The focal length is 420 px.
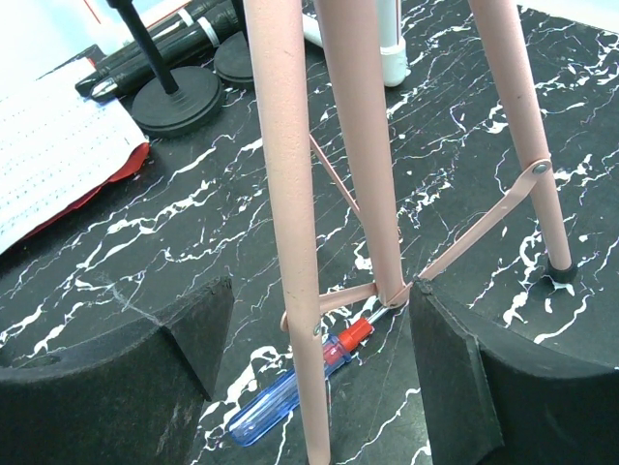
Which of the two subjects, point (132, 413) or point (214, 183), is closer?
point (132, 413)

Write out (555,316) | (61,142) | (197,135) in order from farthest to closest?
(61,142) > (197,135) > (555,316)

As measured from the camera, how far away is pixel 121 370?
0.075m

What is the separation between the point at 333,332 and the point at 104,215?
277mm

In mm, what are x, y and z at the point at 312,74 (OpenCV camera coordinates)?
(5, -189, 503)

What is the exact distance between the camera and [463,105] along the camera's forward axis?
0.423 m

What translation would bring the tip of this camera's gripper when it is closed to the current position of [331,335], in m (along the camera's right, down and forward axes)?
(0.014, 0.060, 0.171)

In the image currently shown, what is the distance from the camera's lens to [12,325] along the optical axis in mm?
393

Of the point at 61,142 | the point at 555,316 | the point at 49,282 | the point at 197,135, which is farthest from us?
the point at 61,142

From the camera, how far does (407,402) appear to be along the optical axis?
281mm

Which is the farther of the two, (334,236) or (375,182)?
(334,236)

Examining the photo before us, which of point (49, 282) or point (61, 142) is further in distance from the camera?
point (61, 142)

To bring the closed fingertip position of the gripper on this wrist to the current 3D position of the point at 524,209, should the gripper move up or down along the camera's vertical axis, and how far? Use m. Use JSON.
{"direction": "up", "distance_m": 0.038}

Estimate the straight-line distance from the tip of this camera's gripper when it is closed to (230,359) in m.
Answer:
0.205

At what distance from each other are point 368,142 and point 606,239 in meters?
0.260

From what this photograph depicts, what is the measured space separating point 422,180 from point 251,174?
0.557ft

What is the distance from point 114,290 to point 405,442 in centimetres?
28.0

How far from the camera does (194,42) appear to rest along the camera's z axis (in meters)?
0.552

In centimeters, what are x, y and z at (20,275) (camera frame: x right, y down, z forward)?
(-28.0, 4.2, 42.5)

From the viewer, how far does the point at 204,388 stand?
0.121m

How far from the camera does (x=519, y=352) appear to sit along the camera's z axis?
0.077m

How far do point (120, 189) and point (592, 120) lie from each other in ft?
1.577

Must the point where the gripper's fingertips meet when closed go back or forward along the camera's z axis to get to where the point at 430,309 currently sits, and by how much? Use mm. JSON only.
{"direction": "back", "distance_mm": 36}

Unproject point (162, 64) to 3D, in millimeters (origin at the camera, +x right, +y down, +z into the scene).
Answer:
(-162, -186, 476)

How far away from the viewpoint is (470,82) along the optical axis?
439 mm

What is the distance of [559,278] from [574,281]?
0.013 m

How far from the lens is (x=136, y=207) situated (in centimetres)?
44.1
